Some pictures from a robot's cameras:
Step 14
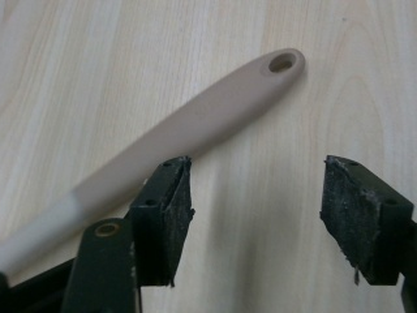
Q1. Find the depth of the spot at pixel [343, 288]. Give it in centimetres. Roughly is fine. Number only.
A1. 12

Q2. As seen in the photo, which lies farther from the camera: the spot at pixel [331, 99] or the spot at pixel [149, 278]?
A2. spot at pixel [331, 99]

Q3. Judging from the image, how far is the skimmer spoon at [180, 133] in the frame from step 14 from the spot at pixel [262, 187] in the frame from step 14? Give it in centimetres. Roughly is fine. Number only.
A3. 5

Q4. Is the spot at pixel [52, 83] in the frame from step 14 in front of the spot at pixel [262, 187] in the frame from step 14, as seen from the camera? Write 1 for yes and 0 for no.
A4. 0

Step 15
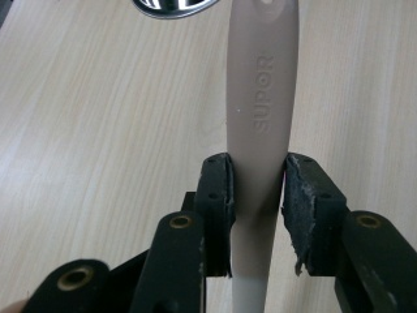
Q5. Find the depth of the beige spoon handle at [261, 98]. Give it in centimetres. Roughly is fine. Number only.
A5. 9

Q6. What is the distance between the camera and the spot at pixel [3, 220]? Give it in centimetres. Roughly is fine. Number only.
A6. 31

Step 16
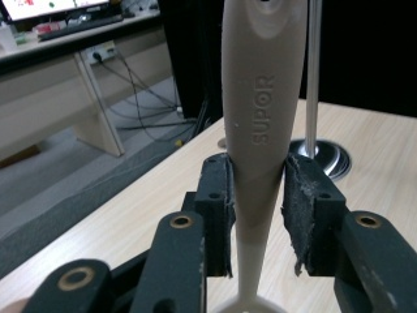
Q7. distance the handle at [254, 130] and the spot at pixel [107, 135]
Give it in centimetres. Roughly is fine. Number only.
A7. 195

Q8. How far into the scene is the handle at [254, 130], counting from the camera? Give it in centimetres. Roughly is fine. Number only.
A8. 9

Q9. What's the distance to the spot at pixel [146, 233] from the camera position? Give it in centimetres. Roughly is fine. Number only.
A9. 43

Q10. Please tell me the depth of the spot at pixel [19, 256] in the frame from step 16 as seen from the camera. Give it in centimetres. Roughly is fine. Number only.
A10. 137

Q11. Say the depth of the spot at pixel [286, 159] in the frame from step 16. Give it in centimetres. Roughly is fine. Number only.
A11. 10

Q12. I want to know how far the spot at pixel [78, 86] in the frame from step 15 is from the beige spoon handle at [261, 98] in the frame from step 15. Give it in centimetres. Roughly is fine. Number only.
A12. 30

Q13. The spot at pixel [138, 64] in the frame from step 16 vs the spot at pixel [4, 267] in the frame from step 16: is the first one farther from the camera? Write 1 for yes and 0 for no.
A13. 1

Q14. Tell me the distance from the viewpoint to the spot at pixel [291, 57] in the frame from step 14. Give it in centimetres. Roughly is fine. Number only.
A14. 14

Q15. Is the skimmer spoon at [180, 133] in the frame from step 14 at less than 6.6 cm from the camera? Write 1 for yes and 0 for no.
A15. 0

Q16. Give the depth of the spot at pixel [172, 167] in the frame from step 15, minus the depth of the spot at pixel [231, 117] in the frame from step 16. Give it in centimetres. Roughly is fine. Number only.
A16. 17

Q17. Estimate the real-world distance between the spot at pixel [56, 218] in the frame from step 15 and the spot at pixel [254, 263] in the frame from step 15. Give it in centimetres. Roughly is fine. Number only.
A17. 25

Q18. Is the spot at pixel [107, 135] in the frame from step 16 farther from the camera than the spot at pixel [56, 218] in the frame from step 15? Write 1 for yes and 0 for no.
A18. 1

